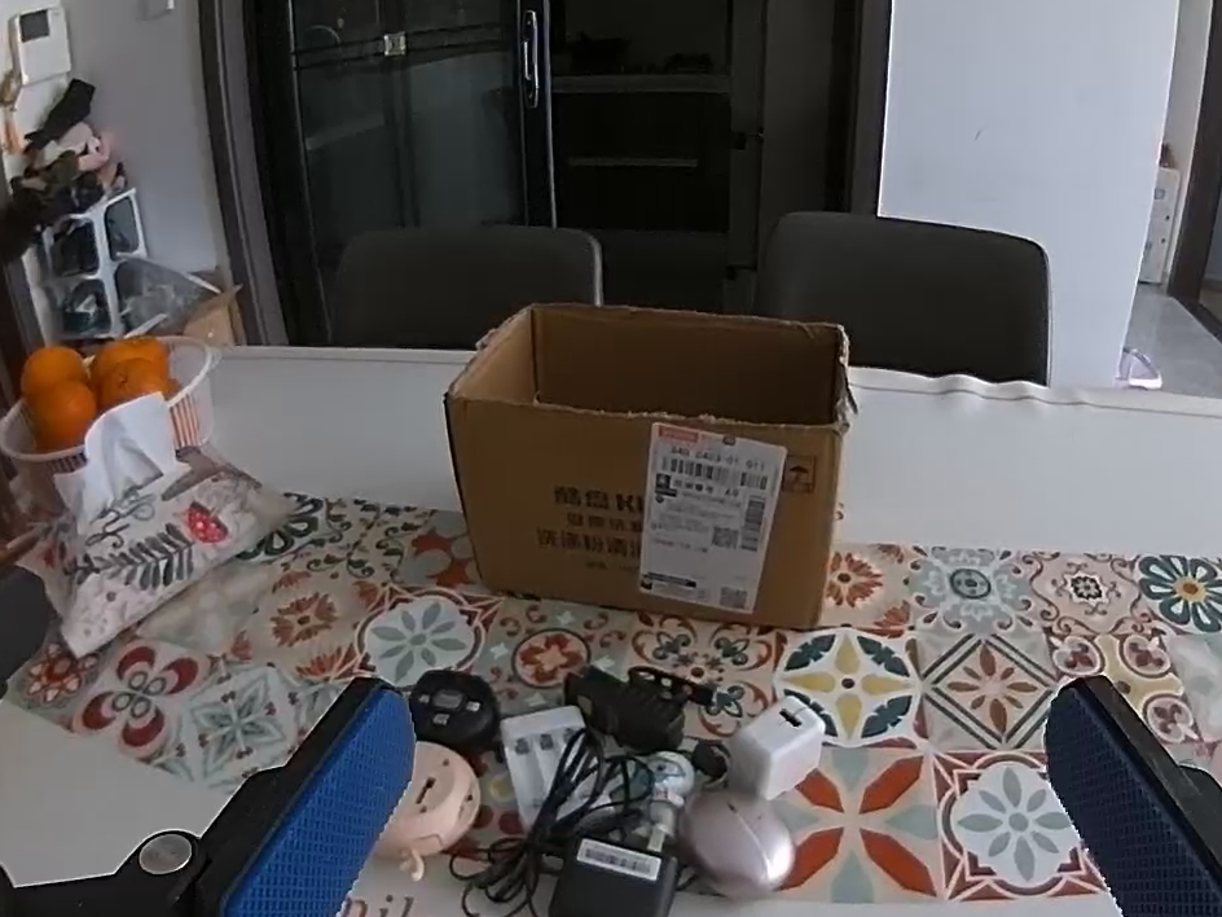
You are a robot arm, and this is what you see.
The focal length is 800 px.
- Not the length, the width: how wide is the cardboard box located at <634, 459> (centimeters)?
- 23.3cm
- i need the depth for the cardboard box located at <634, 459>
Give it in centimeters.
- 45.1cm
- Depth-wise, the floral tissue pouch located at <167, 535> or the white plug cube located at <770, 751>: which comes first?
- the white plug cube
